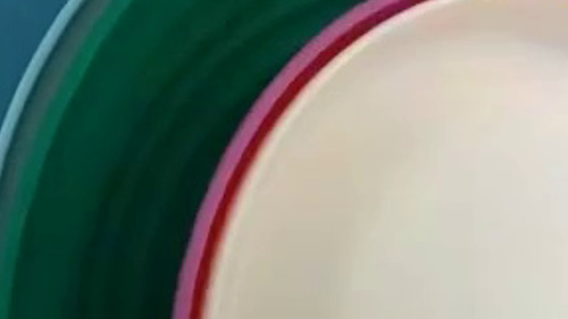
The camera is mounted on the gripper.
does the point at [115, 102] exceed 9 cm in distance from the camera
Yes
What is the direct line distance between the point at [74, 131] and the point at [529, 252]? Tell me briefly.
Estimated: 12 cm.
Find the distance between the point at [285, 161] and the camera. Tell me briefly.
Looks like 14 cm.
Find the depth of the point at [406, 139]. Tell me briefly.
About 16 cm from the camera.
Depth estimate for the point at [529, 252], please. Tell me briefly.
Roughly 17 cm.
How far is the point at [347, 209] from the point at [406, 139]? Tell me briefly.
The distance is about 2 cm.
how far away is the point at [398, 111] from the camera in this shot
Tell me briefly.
Approximately 16 cm.
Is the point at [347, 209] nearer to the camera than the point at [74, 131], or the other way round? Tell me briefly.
The point at [74, 131] is closer.
